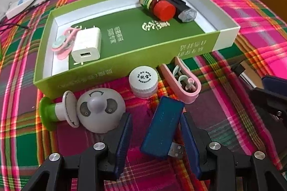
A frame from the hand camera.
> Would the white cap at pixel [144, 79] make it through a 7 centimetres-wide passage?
Yes.
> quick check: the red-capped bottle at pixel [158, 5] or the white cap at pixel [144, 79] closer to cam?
white cap
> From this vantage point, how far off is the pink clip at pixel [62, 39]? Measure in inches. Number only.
6
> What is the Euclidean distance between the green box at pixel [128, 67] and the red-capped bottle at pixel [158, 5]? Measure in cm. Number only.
10
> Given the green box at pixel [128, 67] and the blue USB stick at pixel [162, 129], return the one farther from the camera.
green box
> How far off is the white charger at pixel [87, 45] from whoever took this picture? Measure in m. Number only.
0.16
